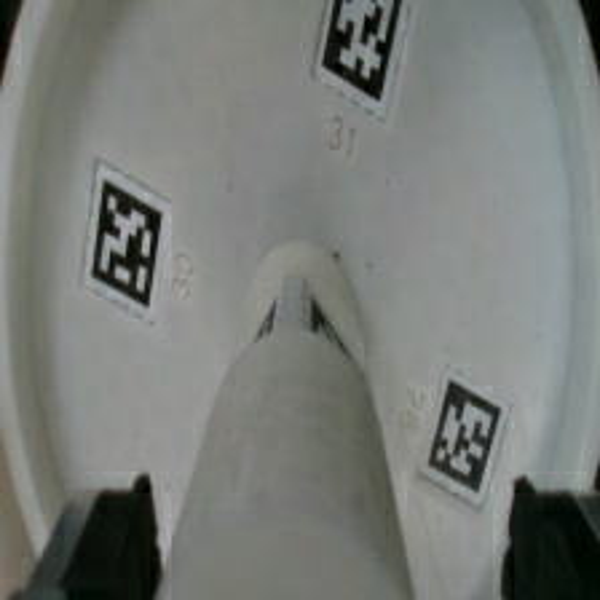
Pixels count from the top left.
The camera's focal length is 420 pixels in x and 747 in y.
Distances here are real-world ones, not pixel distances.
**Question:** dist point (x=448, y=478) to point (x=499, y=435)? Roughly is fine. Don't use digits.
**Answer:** two centimetres

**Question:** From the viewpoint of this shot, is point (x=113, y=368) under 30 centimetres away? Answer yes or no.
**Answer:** yes

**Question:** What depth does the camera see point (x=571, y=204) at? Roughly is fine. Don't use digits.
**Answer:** fourteen centimetres

